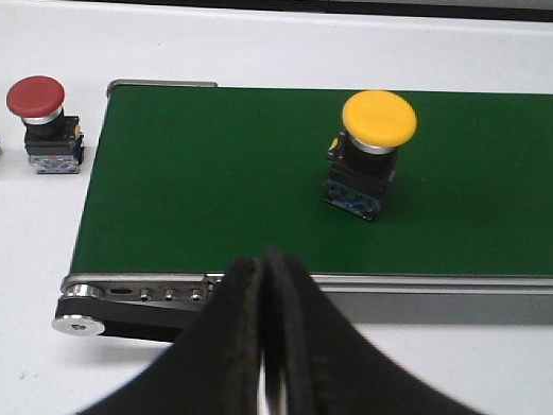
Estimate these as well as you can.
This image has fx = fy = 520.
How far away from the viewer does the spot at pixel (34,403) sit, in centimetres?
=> 31.8 cm.
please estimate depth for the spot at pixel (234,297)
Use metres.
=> 0.098 m.
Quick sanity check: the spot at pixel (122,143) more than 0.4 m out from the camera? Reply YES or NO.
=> NO.
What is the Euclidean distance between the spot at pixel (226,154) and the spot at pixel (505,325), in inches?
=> 8.7 in.
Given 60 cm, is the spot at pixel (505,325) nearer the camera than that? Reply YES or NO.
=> YES.
